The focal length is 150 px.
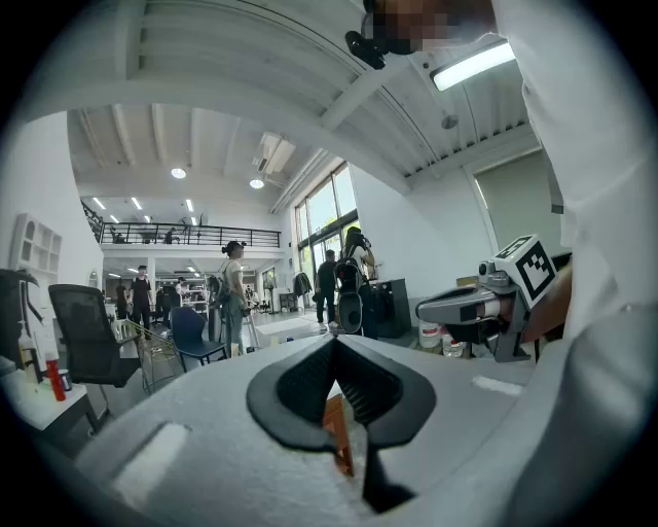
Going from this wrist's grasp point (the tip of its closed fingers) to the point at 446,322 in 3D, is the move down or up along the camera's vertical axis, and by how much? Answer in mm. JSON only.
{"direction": "down", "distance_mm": 28}

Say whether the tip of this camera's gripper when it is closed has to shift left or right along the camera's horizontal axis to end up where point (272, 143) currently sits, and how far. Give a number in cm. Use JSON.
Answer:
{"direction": "left", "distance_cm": 172.5}

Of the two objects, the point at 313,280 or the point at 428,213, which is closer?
the point at 428,213

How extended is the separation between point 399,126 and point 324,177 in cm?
388.9

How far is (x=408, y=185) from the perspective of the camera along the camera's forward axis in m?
2.43

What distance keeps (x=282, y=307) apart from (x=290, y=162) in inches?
215.36

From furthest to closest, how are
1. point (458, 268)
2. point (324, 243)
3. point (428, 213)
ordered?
point (324, 243) > point (428, 213) > point (458, 268)

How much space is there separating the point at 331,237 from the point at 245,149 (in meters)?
4.31

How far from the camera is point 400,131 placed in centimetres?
146.9

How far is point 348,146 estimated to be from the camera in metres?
1.47

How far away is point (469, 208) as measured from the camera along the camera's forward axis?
1.79 metres

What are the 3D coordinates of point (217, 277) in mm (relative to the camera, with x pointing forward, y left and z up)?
(1568, 1332, -205)

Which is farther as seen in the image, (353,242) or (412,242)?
(412,242)

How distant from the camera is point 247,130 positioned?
139.38 inches

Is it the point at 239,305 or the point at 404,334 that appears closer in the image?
the point at 239,305

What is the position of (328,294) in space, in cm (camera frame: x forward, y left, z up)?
(323.0, 5.8, -74.4)

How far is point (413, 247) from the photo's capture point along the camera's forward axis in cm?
254.5

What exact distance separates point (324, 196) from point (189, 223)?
5.71 metres

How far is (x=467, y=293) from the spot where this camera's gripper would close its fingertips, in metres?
0.20

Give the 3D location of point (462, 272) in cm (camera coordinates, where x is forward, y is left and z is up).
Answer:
(192.5, -197.7, -18.7)

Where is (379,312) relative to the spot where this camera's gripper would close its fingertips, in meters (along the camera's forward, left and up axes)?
(2.092, -0.724, -0.738)

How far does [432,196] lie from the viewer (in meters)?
2.21

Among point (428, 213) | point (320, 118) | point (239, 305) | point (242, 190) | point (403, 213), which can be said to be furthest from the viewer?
point (242, 190)

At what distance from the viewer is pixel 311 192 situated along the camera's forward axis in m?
5.57

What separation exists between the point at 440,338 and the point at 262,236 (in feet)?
22.51

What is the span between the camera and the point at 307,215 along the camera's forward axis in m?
5.73

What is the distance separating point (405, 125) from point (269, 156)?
4.27m
